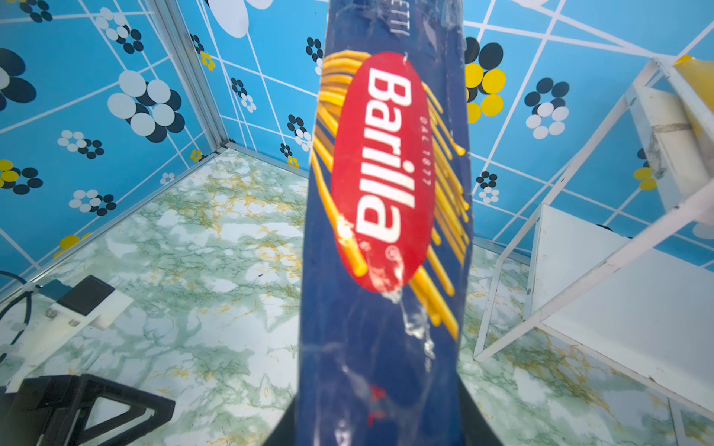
- distance camera to the spot at 483,74 (cm): 38.3
- point-to-point distance the spot at 211,176–the spot at 532,134 (cm): 68.6
- spatial distance the spot at 108,346 to the spot at 557,74 (cm): 74.4
- depth of the spot at 202,368 (cm): 35.8
- the spot at 376,73 observed depth (cm): 9.3
- more remote of the spot at 557,74 and the spot at 532,134: spot at 532,134
- lens-to-spot at 108,346 distance (cm): 36.6
